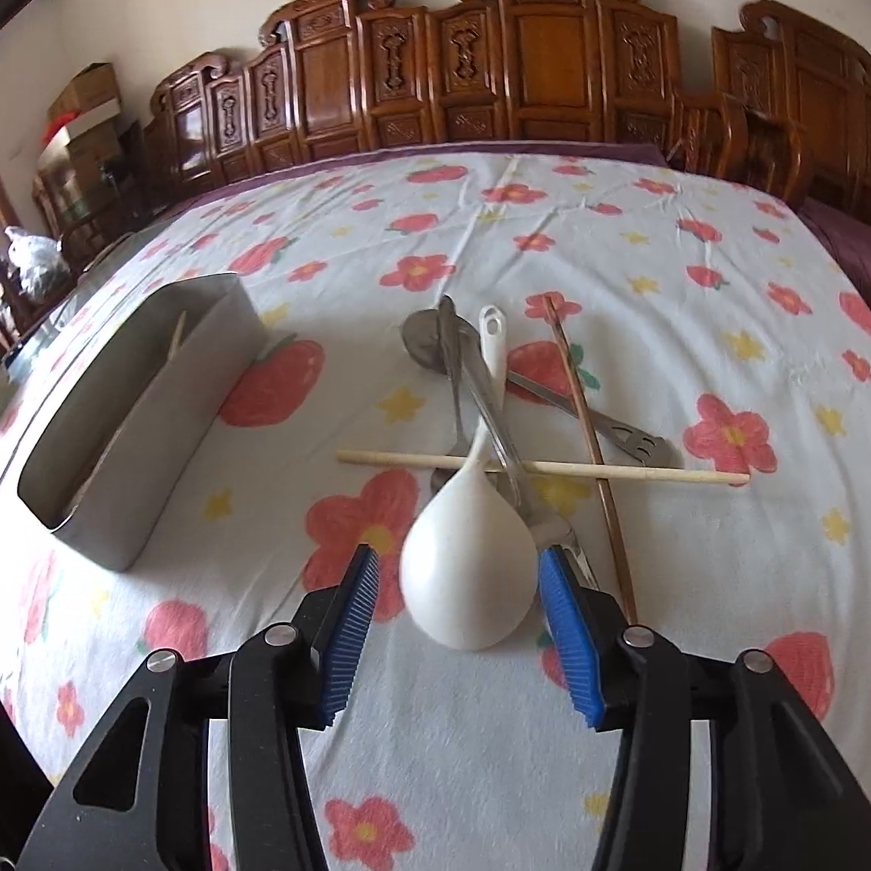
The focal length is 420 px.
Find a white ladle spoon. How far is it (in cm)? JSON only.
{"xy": [467, 572], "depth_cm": 13.2}
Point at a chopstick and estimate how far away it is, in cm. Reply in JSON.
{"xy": [354, 457], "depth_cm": 19.9}
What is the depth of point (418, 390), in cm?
22.1
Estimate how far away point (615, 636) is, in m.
0.077
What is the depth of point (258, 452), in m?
0.212
